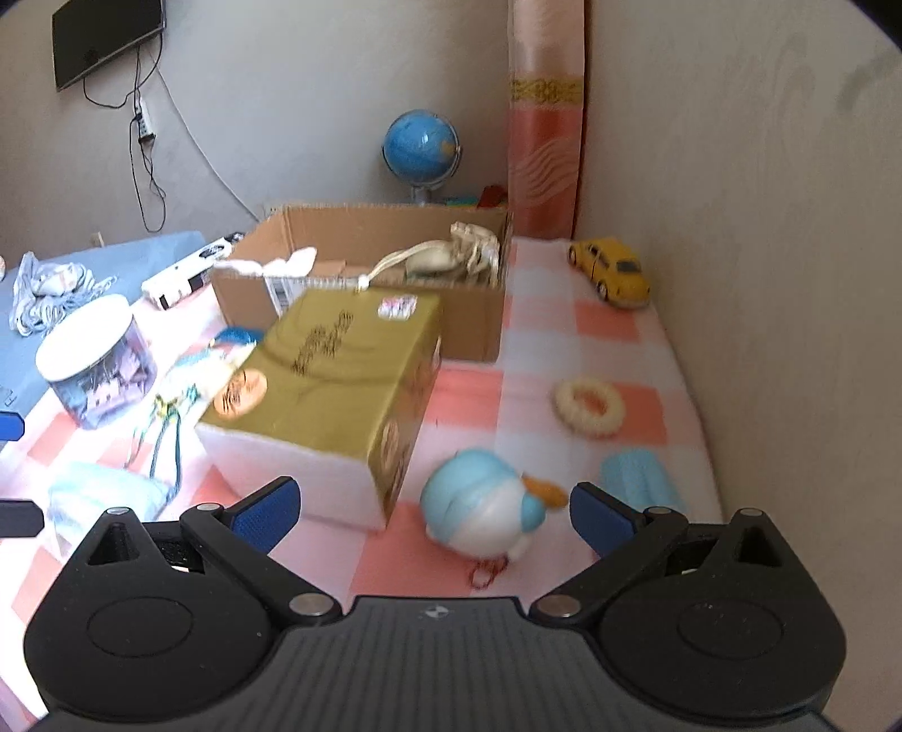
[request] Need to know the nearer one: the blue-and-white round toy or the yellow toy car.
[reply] blue-and-white round toy
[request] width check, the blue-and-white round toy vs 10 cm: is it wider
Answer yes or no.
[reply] no
